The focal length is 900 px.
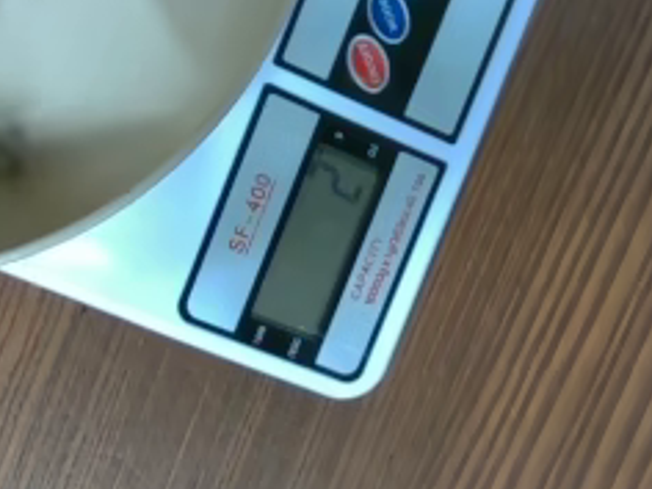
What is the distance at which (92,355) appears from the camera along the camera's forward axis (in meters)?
0.27

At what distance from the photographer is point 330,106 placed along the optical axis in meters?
0.25

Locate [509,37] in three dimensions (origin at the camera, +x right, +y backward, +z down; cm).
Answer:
(5.1, -26.0, -5.7)

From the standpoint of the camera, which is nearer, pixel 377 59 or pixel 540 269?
pixel 377 59

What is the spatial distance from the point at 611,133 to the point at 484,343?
0.243 ft

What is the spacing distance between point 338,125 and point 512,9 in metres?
0.06

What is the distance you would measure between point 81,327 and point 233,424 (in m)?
0.05

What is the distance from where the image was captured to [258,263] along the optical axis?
0.822ft

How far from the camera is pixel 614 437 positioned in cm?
27.8

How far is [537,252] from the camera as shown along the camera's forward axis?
0.28 metres

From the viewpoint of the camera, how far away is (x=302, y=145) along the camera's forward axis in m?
0.25

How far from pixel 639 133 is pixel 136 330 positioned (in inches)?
6.43

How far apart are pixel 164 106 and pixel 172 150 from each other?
0.05 meters

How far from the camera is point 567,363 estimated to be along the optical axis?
277 mm

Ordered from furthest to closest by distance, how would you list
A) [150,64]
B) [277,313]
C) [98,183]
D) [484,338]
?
[484,338]
[277,313]
[150,64]
[98,183]

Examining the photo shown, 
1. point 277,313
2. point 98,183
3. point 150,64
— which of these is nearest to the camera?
point 98,183

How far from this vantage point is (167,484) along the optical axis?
0.879 feet

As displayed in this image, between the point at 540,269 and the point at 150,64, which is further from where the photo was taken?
the point at 540,269

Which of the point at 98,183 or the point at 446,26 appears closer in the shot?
the point at 98,183

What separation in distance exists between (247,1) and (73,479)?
0.15 m

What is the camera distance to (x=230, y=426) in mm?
270

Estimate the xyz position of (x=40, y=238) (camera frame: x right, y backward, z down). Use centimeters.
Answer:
(-5.2, -16.3, -0.1)

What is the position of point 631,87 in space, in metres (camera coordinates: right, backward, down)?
(0.092, -0.278, -0.047)
